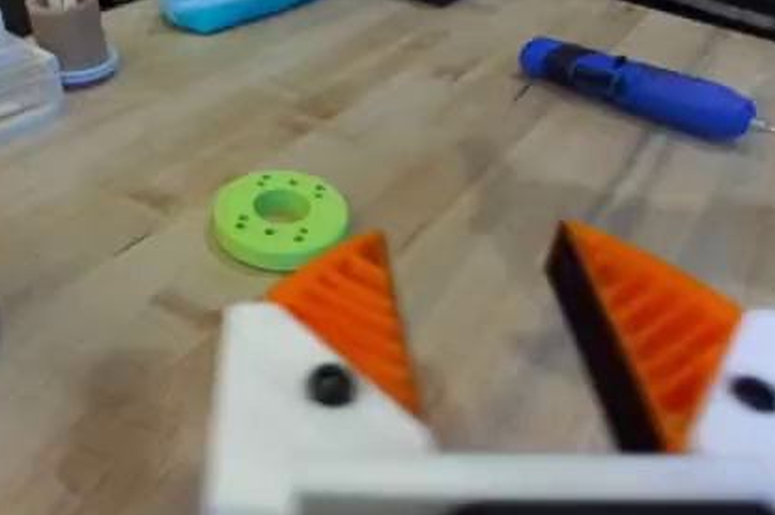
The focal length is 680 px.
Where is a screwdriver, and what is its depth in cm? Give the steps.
Pixel: (675, 99)
Opposite edges: (523, 48), (773, 131)
Size in pixels = √((773 - 523)² + (131 - 48)²) = 263 px
Physical size ≈ 23.4 cm
Distance from the camera = focal length × physical size / size in pixels = 680 × 23.4 / 263 = 60.5 cm
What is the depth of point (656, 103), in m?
0.592
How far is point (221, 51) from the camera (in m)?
0.673
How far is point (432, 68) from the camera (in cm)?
67.4
